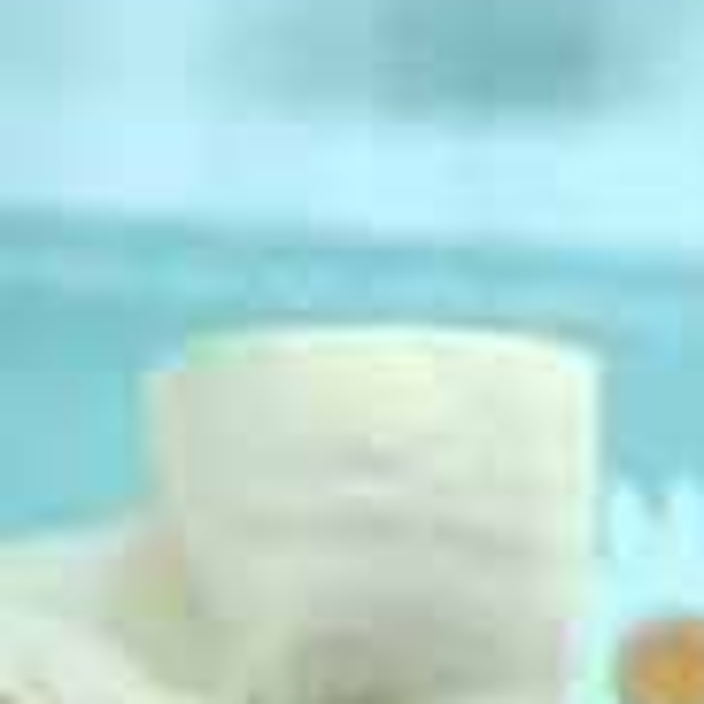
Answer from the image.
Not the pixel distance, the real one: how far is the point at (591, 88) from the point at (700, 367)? Around 9.8 centimeters
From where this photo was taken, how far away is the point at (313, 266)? Around 56.7 centimeters
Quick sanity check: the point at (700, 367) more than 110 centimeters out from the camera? No
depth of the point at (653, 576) Around 54.7 centimeters
